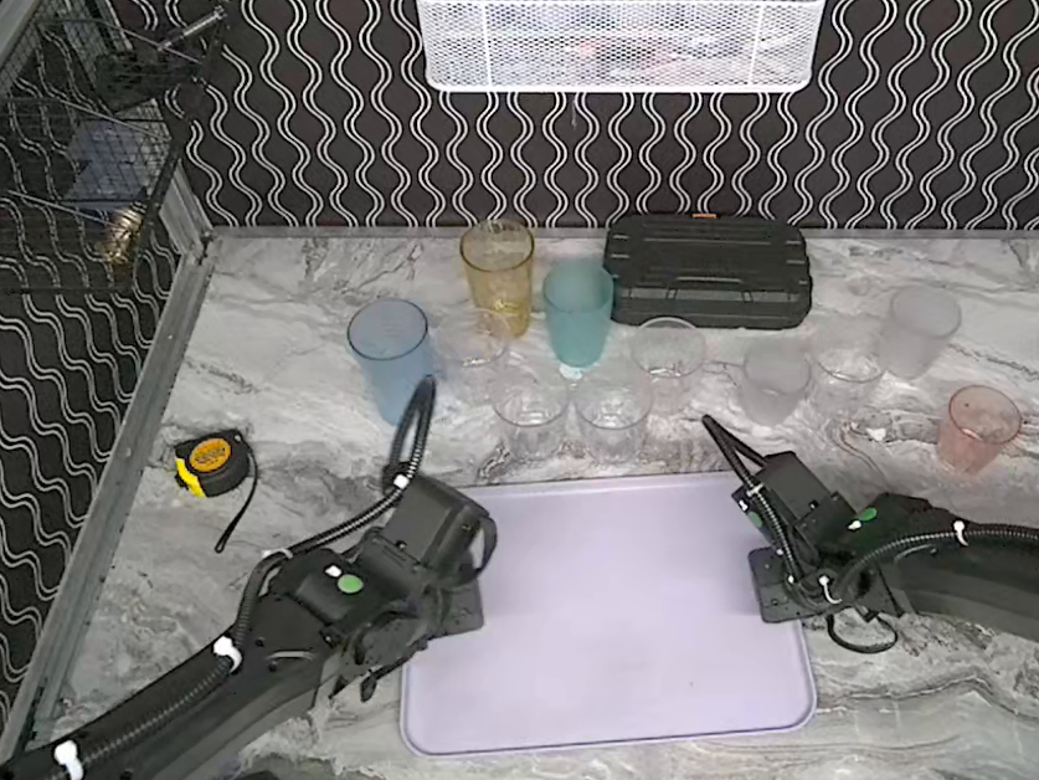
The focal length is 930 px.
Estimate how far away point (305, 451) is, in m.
1.019
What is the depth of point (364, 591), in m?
0.598
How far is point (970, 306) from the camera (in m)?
1.162
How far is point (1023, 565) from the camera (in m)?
0.554
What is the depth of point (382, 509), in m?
0.665
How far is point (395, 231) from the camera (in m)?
1.261
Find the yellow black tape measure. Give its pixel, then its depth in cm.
(209, 462), 97.5 cm
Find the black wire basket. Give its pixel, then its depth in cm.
(52, 152), 95.2 cm
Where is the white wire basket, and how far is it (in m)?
(590, 13), 0.615 m
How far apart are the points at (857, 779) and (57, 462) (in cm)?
84.9
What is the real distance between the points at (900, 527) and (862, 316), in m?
0.533
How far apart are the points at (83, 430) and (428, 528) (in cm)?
57.8
